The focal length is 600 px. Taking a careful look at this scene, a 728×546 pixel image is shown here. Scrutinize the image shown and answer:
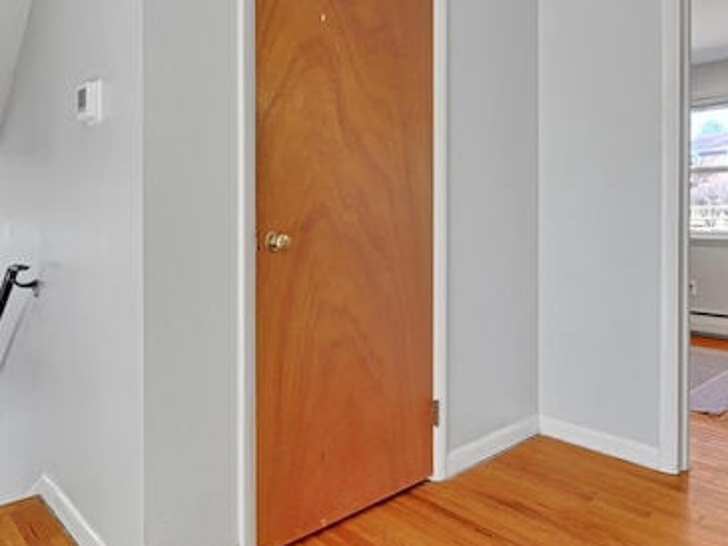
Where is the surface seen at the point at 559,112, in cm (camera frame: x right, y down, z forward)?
(85, -72, 269)

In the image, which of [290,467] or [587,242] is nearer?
[290,467]

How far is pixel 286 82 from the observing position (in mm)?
1675

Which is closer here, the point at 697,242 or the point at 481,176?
the point at 481,176

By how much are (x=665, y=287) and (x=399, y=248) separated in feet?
3.58

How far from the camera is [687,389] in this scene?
2495 millimetres

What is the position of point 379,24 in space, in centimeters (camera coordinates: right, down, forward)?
(5, -84, 195)

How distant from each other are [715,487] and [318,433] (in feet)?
5.05

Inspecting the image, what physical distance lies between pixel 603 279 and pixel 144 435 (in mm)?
1963

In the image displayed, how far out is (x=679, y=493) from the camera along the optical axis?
2341 mm

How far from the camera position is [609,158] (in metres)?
2.56

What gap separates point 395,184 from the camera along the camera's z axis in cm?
207

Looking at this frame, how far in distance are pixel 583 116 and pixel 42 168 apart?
221cm

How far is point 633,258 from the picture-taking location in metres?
2.53

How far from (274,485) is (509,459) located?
1161 millimetres

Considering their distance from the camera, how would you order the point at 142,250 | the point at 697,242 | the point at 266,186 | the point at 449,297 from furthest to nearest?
the point at 697,242 > the point at 449,297 > the point at 266,186 > the point at 142,250

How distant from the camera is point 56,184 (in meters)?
1.93

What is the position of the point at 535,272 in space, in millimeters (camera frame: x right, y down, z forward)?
(757, -17, 2786)

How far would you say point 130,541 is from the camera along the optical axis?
1521 millimetres

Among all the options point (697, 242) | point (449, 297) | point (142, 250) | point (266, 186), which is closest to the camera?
point (142, 250)

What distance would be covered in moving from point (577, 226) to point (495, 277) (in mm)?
455

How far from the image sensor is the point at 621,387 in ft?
8.57

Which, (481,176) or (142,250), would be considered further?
(481,176)
